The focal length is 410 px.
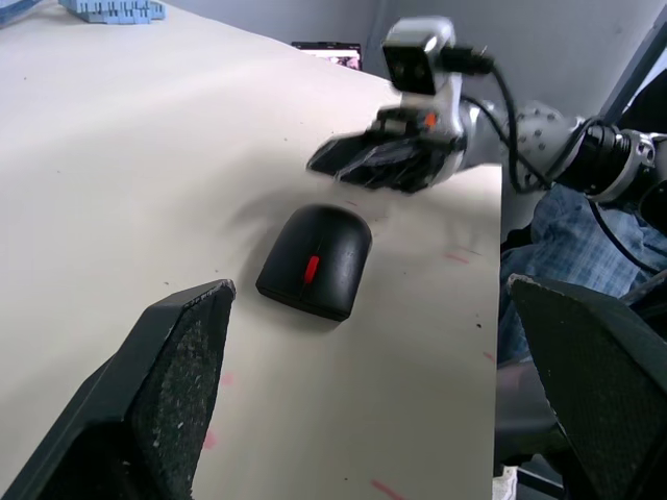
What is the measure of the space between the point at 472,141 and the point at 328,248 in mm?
158

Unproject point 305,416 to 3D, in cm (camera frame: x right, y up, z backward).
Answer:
(-1.3, -7.7, -19.2)

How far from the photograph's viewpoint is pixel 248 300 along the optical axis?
0.243 m

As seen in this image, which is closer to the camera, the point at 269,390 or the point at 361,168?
the point at 269,390

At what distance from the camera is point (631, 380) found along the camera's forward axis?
0.208ft

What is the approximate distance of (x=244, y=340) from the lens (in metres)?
0.219

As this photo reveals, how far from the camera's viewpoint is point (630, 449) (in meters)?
0.064

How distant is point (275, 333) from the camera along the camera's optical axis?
227 millimetres

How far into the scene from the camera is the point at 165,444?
0.064 meters

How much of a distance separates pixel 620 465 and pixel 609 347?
0.74 inches

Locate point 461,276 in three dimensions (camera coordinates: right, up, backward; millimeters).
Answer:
(94, -19, -306)

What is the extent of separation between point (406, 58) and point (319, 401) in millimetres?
228

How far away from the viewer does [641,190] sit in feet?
1.120

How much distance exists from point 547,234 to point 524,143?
576 millimetres

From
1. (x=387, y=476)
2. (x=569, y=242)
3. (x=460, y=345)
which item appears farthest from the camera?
(x=569, y=242)

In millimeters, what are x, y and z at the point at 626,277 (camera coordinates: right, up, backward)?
(556, -49, -772)

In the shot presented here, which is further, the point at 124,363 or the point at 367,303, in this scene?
the point at 367,303

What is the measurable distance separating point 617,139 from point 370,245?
230 mm

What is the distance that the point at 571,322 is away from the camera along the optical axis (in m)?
0.078

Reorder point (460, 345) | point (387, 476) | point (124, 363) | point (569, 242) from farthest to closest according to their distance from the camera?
point (569, 242) > point (460, 345) > point (387, 476) > point (124, 363)

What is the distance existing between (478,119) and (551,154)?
6.8 centimetres

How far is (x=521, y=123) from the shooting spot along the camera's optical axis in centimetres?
32.9
